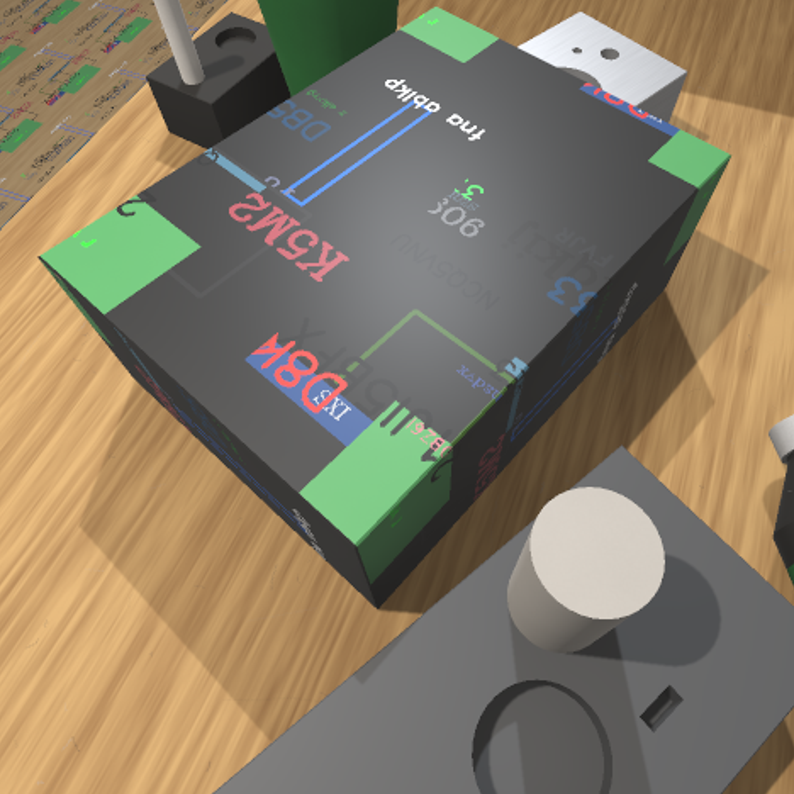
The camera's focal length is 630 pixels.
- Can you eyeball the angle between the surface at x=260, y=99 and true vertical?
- About 0°.
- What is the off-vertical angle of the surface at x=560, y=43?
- About 90°.
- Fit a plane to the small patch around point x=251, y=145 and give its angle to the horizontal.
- About 0°.
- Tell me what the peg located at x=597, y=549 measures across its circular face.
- About 3 cm.
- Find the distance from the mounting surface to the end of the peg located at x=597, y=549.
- About 6 cm.
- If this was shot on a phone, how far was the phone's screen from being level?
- About 30°.
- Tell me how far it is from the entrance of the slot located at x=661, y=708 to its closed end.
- About 1 cm.
